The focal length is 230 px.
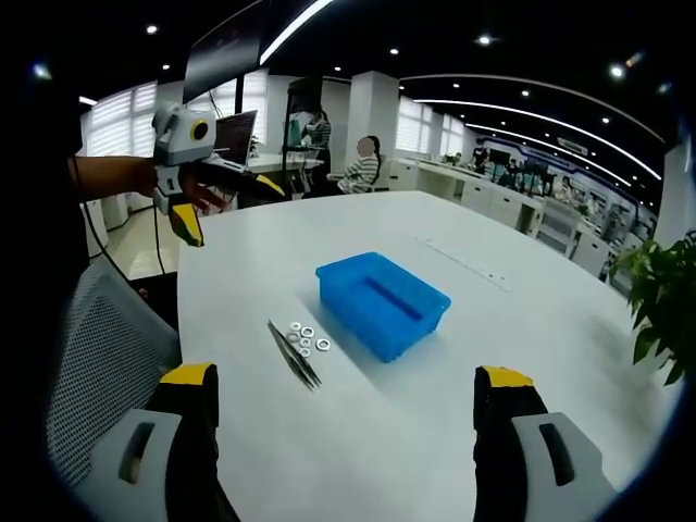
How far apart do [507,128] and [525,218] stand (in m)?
4.031

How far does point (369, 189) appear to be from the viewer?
2174 millimetres

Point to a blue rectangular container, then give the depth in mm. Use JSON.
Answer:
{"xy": [383, 299], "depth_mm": 370}

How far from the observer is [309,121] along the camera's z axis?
176.9cm

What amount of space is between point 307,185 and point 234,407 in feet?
7.985

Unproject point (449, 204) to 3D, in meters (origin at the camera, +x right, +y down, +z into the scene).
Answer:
(0.494, -0.301, 1.029)

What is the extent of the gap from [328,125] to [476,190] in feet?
6.045

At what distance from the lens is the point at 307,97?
1.527 meters

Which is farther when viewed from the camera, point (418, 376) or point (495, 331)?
point (495, 331)

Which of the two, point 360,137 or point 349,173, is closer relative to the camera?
point 349,173

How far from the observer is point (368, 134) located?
144.80 inches

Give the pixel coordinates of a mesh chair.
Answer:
[109, 359]

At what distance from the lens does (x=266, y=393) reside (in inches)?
8.30

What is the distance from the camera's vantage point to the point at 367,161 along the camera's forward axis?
2019 mm

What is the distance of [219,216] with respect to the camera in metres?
0.657

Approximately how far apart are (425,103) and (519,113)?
7.755ft

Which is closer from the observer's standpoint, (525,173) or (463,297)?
(463,297)

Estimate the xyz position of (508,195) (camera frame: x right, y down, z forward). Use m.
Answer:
(1.762, -0.785, 2.017)

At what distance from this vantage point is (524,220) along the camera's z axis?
2.166m

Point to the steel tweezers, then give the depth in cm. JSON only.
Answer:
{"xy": [296, 355], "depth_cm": 26.3}
